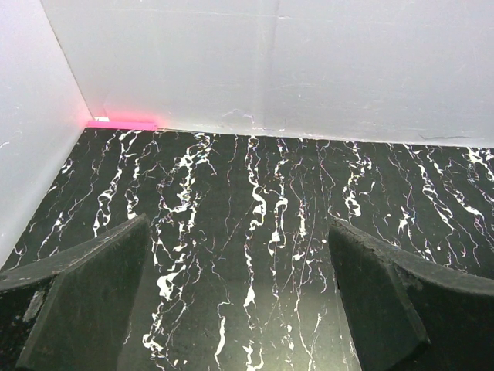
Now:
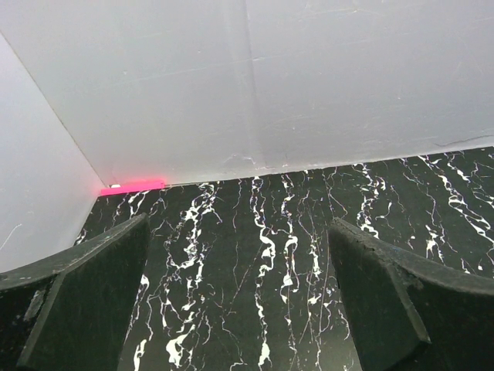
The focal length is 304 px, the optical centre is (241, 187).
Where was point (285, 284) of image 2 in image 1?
[273, 239]
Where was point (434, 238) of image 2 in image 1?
[406, 218]
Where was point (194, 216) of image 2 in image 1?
[189, 164]
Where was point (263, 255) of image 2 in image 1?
[254, 211]
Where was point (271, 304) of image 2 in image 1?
[259, 255]
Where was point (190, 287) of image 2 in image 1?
[182, 230]
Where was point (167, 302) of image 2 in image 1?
[159, 242]
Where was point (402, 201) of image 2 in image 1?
[384, 182]
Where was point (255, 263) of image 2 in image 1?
[246, 217]
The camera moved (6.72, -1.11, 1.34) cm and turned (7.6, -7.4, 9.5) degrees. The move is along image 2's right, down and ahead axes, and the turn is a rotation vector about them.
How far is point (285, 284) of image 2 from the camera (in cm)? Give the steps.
Match in image 1: (273, 239)
Lens distortion: small
Corrected for the turn = (273, 239) rotated by (-7.6, 7.4, -9.5) degrees = (327, 274)
Disparity in x = 327 - 285 = 42 px
Pixels from centre = 327 - 241 = 86 px
Depth = (focal length * move right - pixels from centre * move ahead) / disparity = (304 * 6.72 - 86 * 1.34) / 42 = (2042.88 - 115.24) / 42 = 1927.64 / 42 = 45.9 cm
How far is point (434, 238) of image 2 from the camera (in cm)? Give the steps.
Match in image 1: (406, 218)
Lens distortion: small
Corrected for the turn = (406, 218) rotated by (-7.6, 7.4, -9.5) degrees = (471, 230)
Disparity in x = 471 - 434 = 37 px
Pixels from centre = 471 - 241 = 230 px
Depth = (focal length * move right - pixels from centre * move ahead) / disparity = (304 * 6.72 - 230 * 1.34) / 37 = (2042.88 - 308.2) / 37 = 1734.68 / 37 = 46.9 cm
